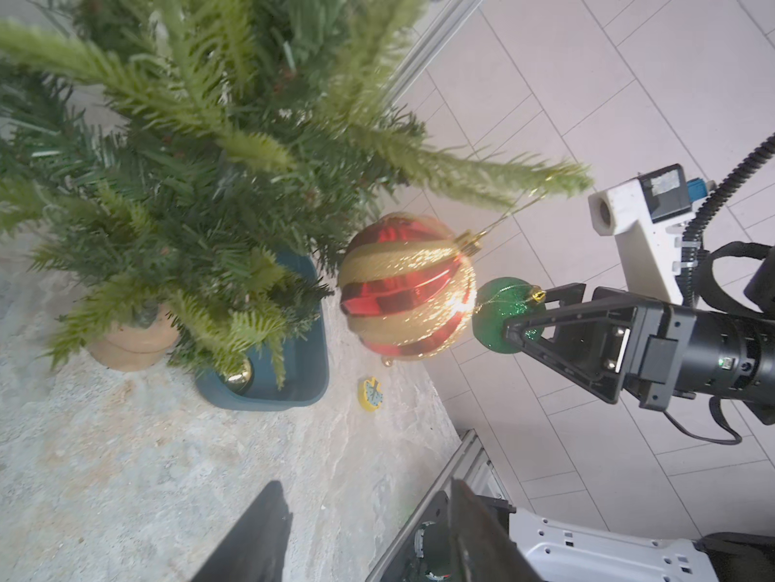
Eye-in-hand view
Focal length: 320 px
Must the green glitter ornament located at 506,298 go left or right to be in the horizontal centre of the picture?
a) right
b) left
Answer:
b)
Look at the green glitter ornament located at 506,298. Is the red-and-gold striped ornament located at 406,282 closer to the camera than that, or farther?
a) closer
b) farther
Answer:
a)
Checking alignment: is the red-and-gold striped ornament over 50 mm off the gripper's pointing line?
a) No
b) Yes
Answer:
a)
